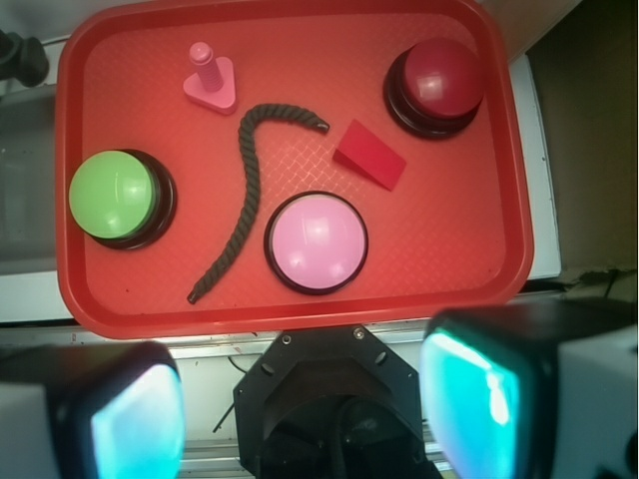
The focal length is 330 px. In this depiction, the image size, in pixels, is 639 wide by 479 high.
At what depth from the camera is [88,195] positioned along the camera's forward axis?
0.849ft

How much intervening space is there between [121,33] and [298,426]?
0.372 metres

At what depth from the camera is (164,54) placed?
11.64 inches

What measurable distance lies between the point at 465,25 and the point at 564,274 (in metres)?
0.257

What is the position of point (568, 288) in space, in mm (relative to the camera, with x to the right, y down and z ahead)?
(253, 42, 296)

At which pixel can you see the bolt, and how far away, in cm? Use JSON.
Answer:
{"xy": [210, 80], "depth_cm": 27.2}

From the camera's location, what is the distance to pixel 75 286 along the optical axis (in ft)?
0.901

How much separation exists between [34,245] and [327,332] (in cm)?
28.2

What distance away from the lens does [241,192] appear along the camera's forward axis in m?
0.290

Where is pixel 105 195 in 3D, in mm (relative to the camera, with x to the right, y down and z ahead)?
(-160, -40, 259)

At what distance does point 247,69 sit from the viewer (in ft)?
0.969

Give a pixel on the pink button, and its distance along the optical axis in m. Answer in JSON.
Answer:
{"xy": [317, 242], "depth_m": 0.254}

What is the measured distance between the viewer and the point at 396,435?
0.652 feet

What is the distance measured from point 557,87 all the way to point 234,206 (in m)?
0.315

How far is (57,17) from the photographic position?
28.9cm

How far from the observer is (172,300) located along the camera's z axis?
0.284m
